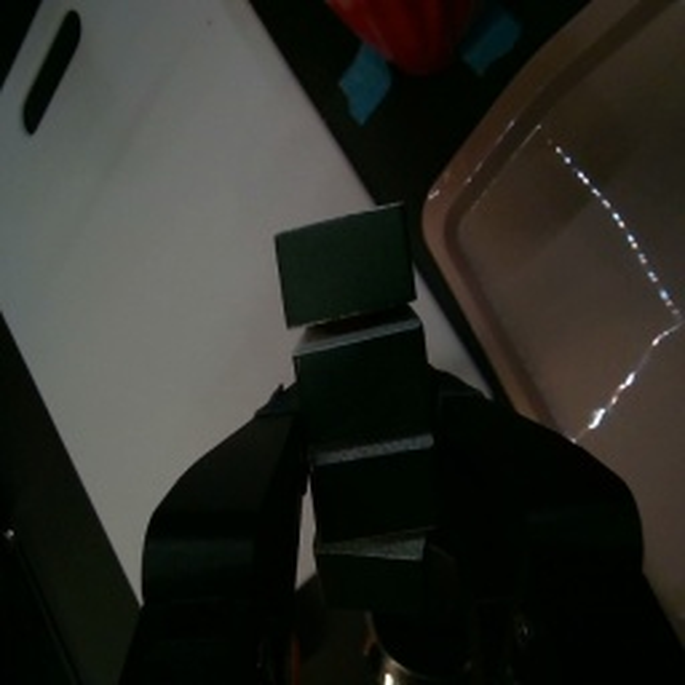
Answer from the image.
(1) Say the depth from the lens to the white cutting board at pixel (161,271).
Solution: 11.7 inches
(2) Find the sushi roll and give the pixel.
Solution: not in this picture
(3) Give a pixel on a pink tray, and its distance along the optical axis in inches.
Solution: (573,244), 8.1 inches
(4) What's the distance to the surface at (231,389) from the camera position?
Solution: 11.0 inches
